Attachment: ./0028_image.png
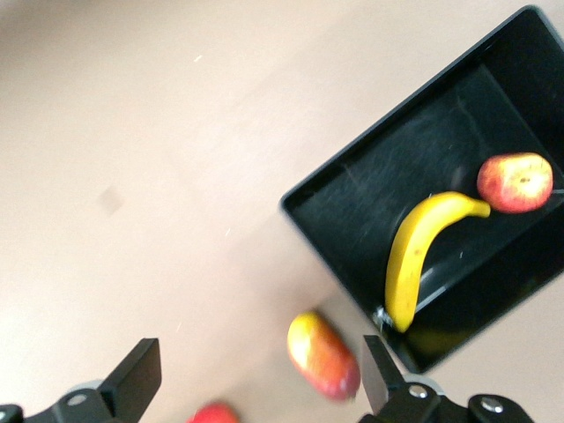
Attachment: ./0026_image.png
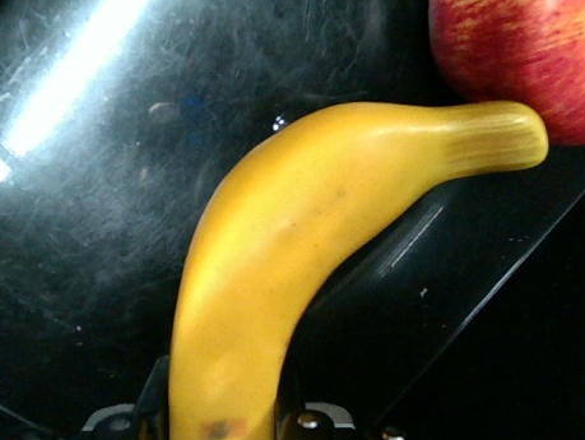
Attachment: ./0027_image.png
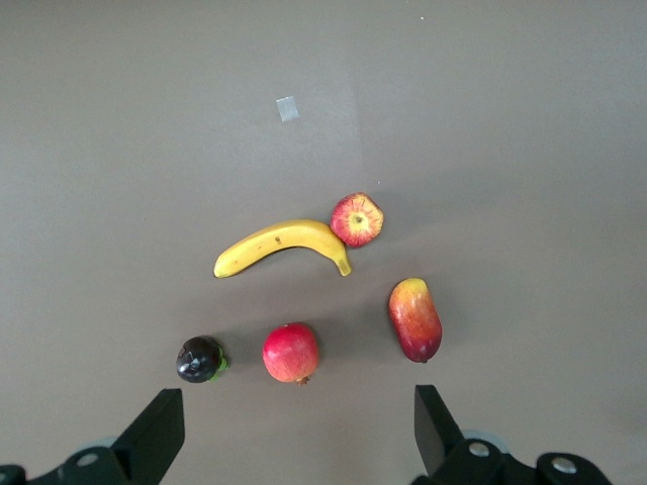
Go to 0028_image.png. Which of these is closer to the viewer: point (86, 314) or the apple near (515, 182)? the apple near (515, 182)
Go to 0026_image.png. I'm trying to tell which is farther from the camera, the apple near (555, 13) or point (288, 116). point (288, 116)
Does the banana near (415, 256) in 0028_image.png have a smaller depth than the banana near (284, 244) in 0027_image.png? yep
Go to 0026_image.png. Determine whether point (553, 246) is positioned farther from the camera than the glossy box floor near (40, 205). yep
